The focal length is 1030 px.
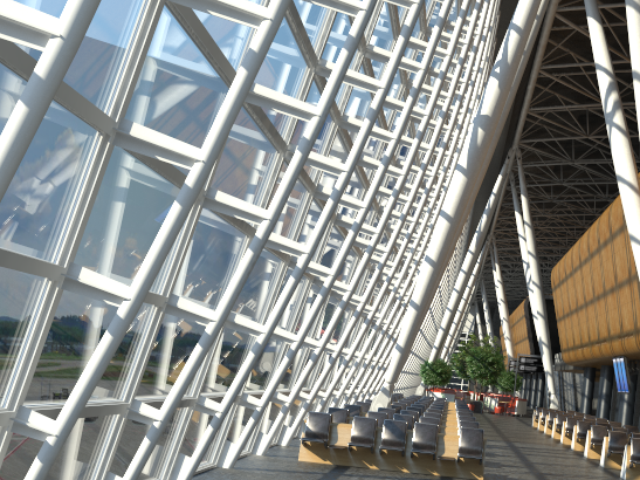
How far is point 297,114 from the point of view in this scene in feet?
34.4

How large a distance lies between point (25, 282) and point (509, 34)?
18.9 meters

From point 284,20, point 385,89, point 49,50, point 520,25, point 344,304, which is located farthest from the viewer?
point 520,25

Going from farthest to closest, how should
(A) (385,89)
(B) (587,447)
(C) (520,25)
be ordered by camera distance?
(B) (587,447), (C) (520,25), (A) (385,89)

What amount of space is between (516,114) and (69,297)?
43369mm

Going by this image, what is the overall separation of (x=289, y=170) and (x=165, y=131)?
1.66 m

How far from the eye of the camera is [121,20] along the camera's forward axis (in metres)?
7.54

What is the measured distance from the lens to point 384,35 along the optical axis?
57.8 ft

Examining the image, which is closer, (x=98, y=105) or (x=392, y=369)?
(x=98, y=105)

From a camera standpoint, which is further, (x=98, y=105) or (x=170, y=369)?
(x=170, y=369)

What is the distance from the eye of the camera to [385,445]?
17672 mm

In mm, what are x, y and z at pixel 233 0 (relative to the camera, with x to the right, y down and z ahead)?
(-611, -1700, 7857)

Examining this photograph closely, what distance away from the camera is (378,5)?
1614cm

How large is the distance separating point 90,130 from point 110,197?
2.81ft

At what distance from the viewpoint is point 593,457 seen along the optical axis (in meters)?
26.0

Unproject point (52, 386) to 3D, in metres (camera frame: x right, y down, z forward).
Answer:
(-2.15, 1.19, 8.39)

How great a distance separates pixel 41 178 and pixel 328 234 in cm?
1162

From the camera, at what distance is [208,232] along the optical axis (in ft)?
37.2

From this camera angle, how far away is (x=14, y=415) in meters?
7.64

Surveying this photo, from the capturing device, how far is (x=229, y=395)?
12.9 meters

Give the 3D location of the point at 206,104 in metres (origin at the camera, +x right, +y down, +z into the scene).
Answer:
(-1.03, -1.22, 9.90)

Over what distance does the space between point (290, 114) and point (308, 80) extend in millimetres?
2928
